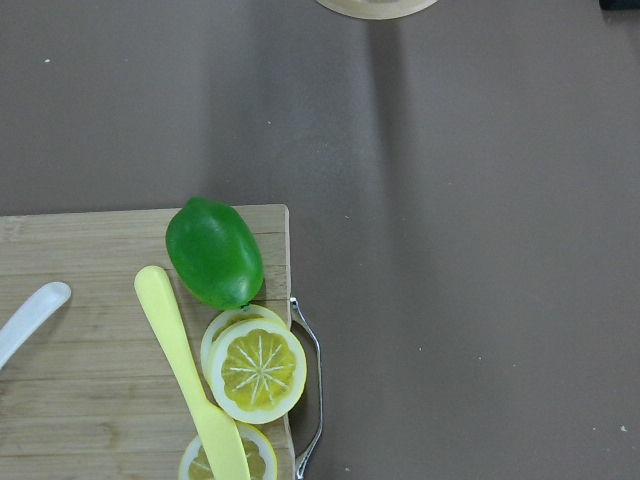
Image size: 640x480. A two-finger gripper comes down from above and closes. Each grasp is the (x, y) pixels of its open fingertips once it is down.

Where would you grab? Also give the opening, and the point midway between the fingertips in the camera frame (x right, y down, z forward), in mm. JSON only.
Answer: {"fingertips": [[168, 280], [271, 231]], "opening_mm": 70, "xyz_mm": [-63, 11, 288]}

